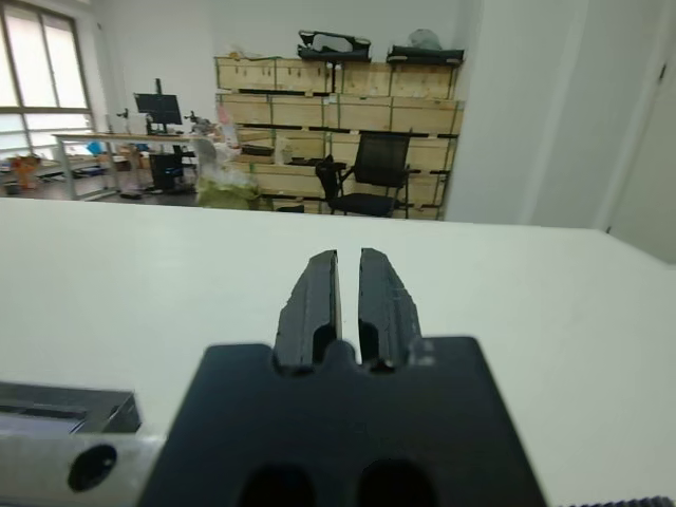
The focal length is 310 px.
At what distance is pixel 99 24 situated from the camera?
345.1 centimetres

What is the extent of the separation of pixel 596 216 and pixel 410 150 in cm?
147.3

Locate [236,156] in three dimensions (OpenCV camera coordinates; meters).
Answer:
(-0.931, -0.940, 2.578)

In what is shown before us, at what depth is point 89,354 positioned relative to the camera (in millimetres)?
248

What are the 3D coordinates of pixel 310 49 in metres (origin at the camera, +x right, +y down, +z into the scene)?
(-0.301, -1.705, 2.399)

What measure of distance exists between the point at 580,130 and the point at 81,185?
188.09 inches

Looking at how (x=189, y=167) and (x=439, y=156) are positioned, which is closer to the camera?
(x=439, y=156)

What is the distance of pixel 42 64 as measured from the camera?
136.33 inches

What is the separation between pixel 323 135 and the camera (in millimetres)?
2571

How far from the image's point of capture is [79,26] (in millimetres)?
3518

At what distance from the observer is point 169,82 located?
11.560 ft

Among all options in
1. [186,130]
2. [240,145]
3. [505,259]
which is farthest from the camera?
[186,130]

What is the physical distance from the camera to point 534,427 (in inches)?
8.08

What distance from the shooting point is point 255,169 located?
253.7cm

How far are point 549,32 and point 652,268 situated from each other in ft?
7.71

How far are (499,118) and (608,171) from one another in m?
0.87

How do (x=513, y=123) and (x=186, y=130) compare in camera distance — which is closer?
(x=513, y=123)

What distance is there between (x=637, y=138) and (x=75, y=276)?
302.5cm

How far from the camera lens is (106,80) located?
365.6cm

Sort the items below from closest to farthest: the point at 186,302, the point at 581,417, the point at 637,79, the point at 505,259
the point at 581,417
the point at 186,302
the point at 505,259
the point at 637,79

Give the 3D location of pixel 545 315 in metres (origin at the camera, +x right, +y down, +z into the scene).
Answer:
(0.213, 0.048, 0.339)

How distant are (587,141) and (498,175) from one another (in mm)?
612

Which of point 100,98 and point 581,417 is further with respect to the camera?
point 100,98
